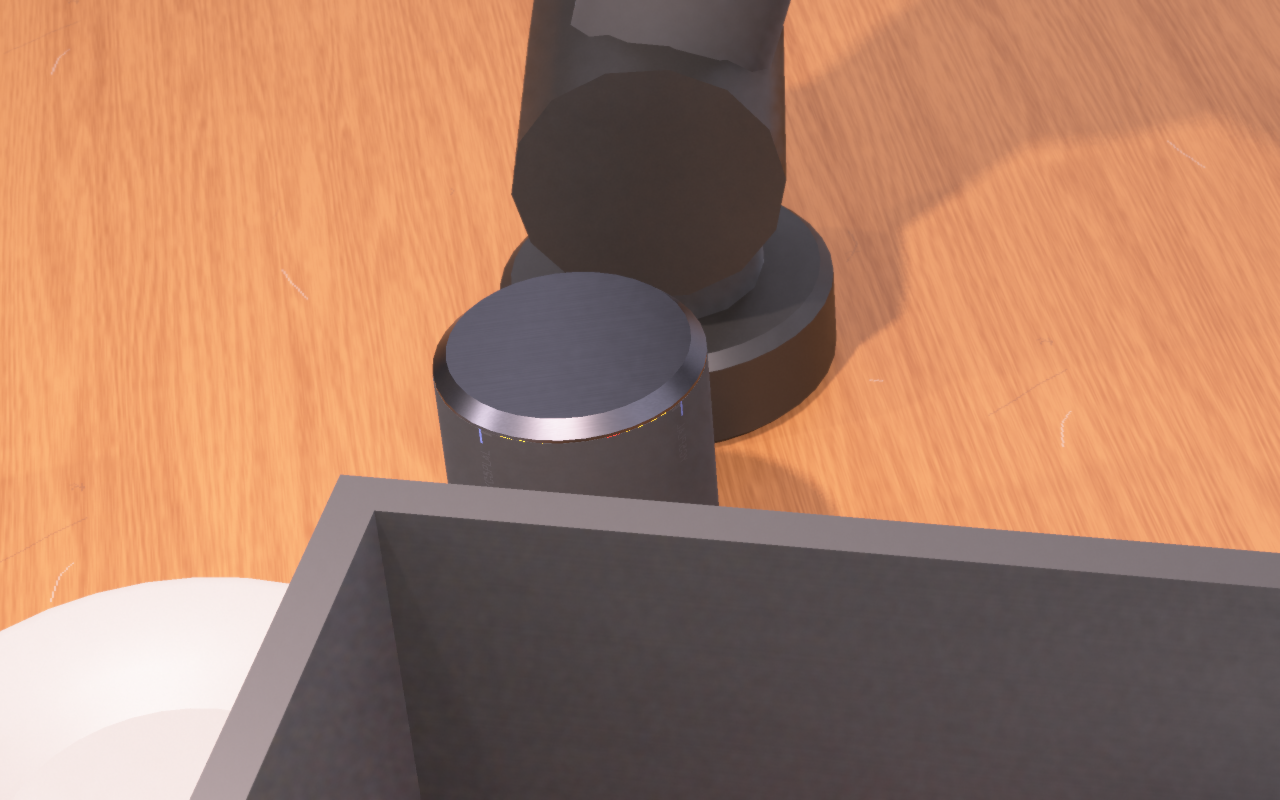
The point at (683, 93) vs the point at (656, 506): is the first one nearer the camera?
no
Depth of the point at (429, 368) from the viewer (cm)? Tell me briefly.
Maybe 101.0 cm.
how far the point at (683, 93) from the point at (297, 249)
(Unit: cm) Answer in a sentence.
That's roughly 22.3 cm.
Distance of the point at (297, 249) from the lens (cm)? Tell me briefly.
Roughly 107.0 cm from the viewpoint.
